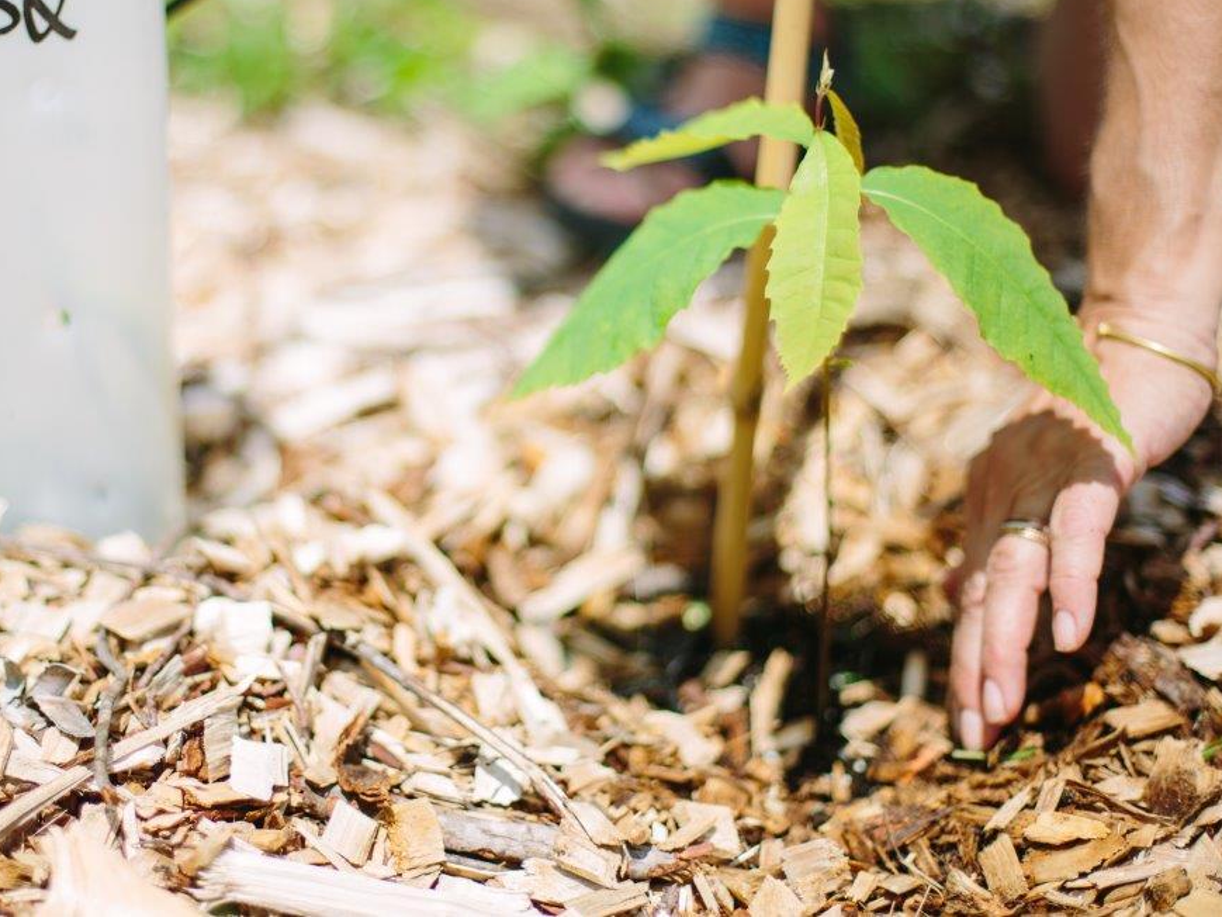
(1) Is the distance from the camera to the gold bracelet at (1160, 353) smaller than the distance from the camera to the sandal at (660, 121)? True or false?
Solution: True
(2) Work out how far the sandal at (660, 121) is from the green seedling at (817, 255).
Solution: Best guess: 50.6 cm.
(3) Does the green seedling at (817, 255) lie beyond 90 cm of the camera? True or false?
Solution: False
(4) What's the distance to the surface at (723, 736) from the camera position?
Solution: 89.5 cm or so.
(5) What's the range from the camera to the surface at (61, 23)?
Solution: It's 76.6 cm away.
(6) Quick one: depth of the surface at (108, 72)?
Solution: Roughly 78.8 cm.
